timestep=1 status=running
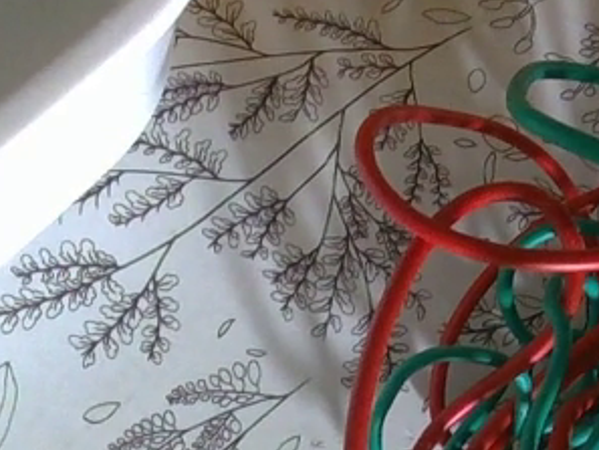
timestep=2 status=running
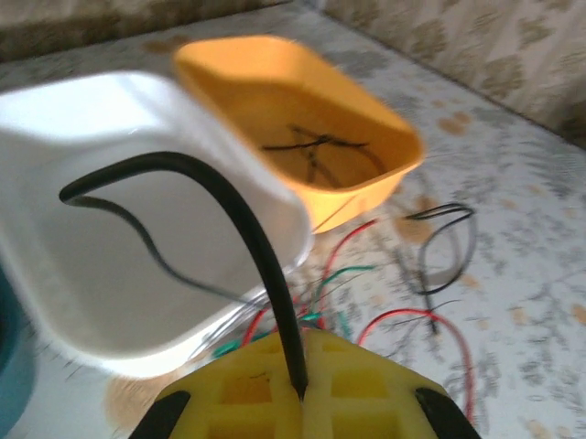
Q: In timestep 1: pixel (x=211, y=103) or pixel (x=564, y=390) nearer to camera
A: Closer: pixel (x=564, y=390)
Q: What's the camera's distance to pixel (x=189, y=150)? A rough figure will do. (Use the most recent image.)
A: Maybe 327 mm.
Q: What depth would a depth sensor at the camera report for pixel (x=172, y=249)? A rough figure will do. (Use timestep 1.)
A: Depth: 163 mm.
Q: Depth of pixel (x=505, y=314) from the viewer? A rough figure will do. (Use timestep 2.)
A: Its depth is about 297 mm.
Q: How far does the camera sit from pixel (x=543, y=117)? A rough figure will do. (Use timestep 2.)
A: Roughly 570 mm.
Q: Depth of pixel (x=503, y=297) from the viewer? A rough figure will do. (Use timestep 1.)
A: About 160 mm from the camera.
